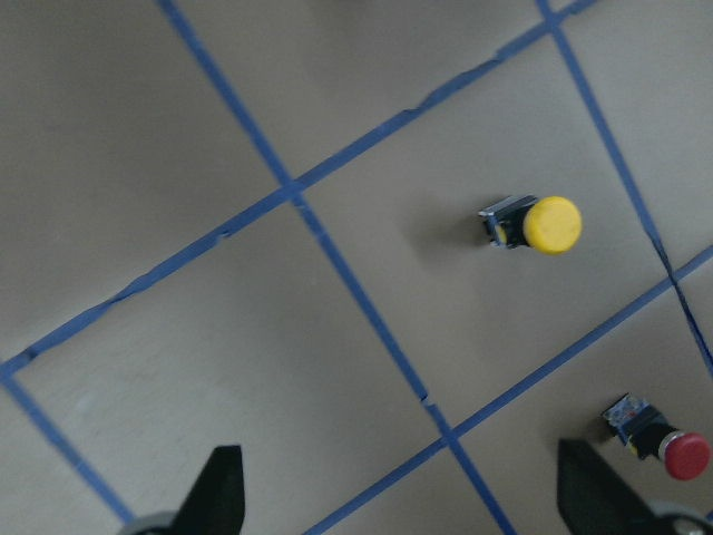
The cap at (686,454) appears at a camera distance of 38.5 cm.
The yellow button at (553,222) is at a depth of 33.2 cm.
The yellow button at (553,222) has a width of 3.9 cm.
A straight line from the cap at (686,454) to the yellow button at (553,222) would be 21.4 cm long.
